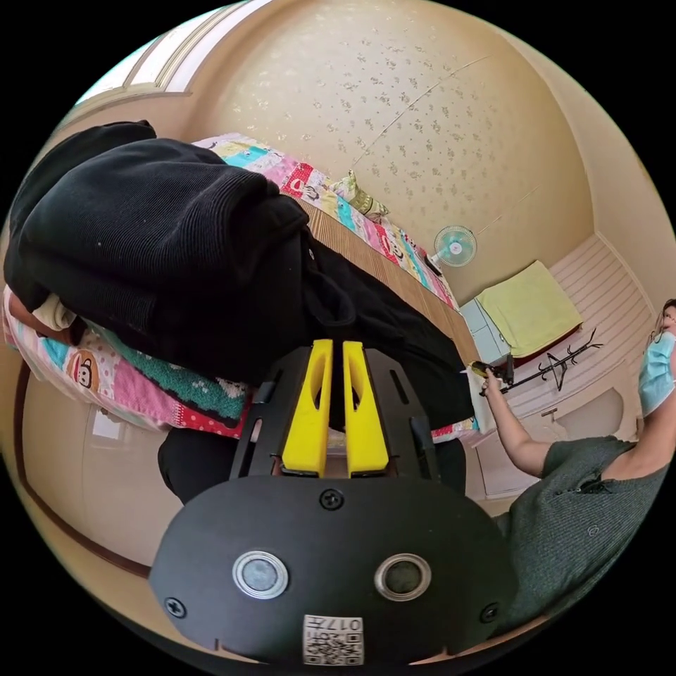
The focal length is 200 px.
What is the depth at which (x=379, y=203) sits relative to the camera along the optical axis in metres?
1.479

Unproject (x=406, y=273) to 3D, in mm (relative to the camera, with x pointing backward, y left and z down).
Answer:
(-1288, -450, -493)

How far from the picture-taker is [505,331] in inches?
82.75

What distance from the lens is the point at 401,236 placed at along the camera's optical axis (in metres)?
1.714

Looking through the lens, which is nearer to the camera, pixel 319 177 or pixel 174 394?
pixel 174 394

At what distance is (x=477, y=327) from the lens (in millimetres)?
2442

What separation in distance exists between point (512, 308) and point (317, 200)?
8.947ft

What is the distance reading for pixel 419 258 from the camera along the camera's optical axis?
5.705 ft

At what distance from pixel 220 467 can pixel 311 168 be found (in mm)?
1974

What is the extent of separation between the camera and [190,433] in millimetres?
285

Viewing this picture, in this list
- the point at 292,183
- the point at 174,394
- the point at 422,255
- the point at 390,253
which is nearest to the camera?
the point at 174,394

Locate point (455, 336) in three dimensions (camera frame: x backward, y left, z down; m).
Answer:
(-1.260, -0.793, -0.054)

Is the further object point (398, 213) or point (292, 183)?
point (398, 213)

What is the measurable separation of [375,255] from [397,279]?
0.191 meters

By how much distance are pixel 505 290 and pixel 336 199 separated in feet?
8.508

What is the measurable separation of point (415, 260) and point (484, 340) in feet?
5.343

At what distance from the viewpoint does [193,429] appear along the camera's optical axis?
291 mm

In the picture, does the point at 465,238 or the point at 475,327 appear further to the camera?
the point at 475,327

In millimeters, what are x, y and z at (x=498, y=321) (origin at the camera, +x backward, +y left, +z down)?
(-2211, -2137, -318)

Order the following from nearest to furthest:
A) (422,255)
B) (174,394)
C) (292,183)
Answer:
(174,394) → (292,183) → (422,255)

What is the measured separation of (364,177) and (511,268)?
93.75 inches

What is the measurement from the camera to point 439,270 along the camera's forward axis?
1843 millimetres

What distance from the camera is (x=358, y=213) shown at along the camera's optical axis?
135.0cm
